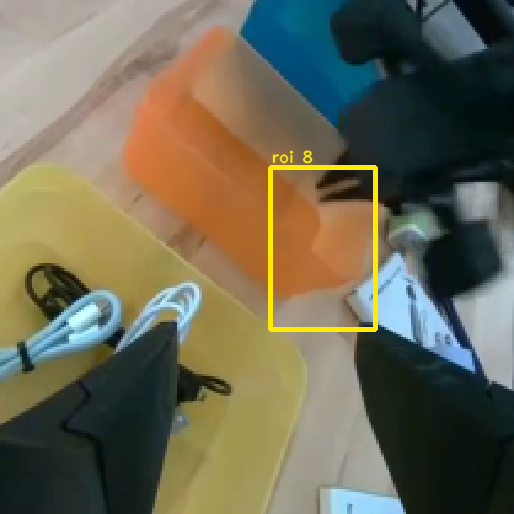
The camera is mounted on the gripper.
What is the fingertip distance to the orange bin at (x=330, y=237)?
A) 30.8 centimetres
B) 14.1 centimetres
A
